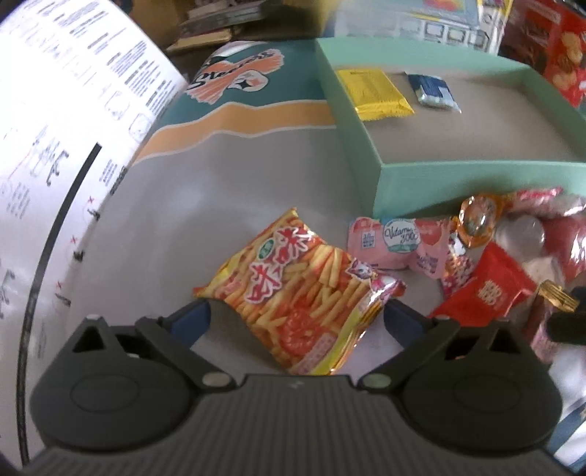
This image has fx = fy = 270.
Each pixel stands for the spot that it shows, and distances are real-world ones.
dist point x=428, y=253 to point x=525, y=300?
roughly 92 mm
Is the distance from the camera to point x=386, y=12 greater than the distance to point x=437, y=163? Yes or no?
yes
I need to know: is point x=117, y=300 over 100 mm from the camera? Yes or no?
yes
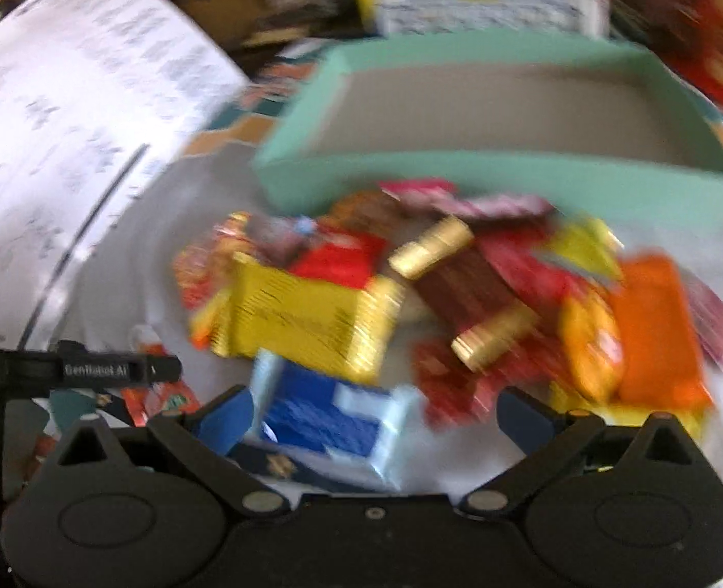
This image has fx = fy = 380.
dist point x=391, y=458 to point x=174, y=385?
roughly 152 mm
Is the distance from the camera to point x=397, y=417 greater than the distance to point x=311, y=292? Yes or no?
no
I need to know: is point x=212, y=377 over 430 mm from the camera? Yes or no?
no
